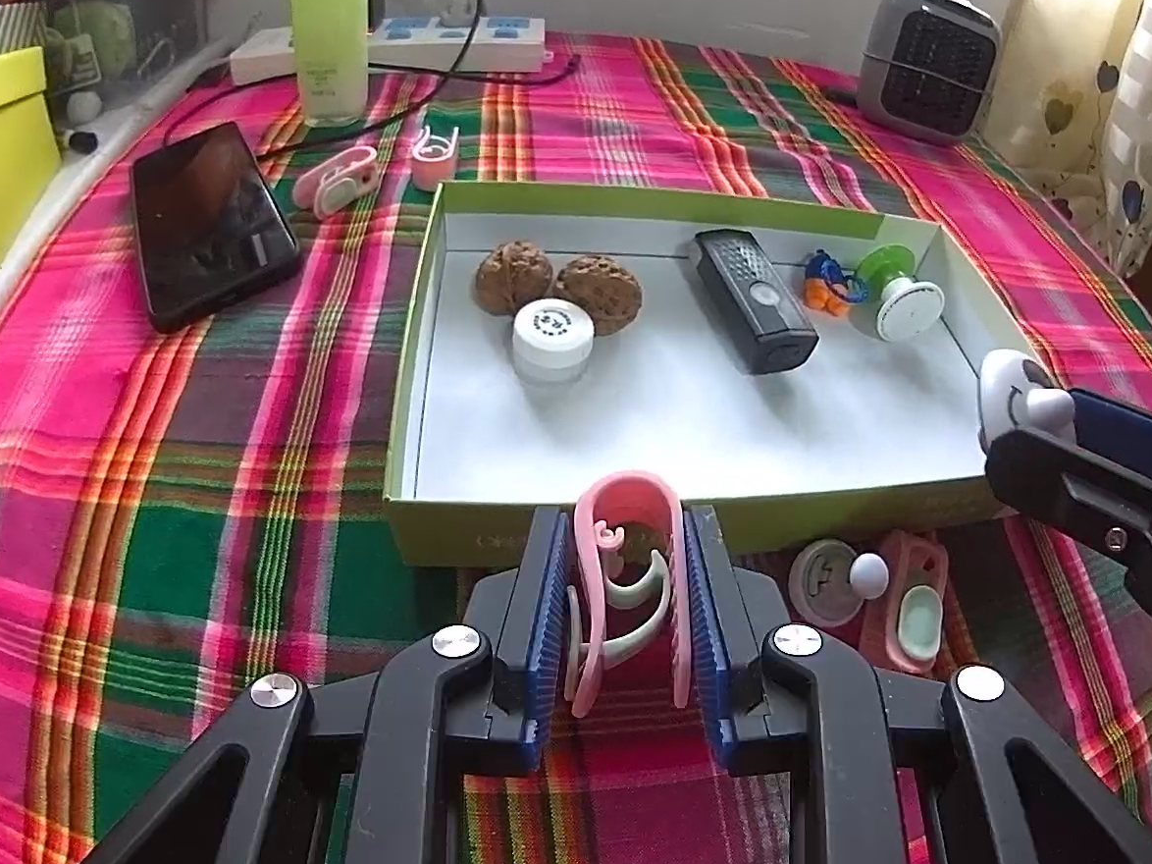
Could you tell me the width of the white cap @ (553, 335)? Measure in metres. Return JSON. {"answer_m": 0.026}
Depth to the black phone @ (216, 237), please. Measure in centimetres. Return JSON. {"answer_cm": 22.3}
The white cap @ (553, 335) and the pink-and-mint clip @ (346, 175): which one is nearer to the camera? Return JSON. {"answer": "white cap"}
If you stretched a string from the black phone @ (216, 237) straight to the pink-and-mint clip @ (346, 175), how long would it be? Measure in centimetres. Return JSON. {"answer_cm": 7.0}
